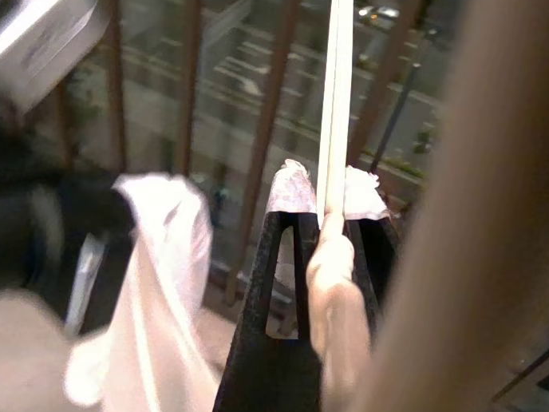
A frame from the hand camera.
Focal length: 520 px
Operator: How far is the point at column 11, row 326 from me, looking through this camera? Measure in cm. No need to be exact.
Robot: Estimated at 130cm.
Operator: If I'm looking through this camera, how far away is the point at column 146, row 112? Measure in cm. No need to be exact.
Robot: 86cm or so.
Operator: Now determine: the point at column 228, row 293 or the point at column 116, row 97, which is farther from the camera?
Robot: The point at column 228, row 293, I'd say.
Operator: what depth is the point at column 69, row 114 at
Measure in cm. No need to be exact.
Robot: The camera is 96cm from the point at column 69, row 114.
